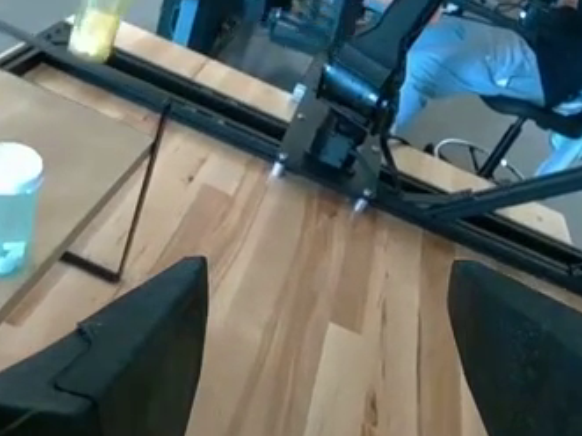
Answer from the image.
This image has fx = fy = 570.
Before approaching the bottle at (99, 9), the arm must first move 11.0 cm left and 4.2 cm up.
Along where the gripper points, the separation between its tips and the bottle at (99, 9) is 21.4 cm.
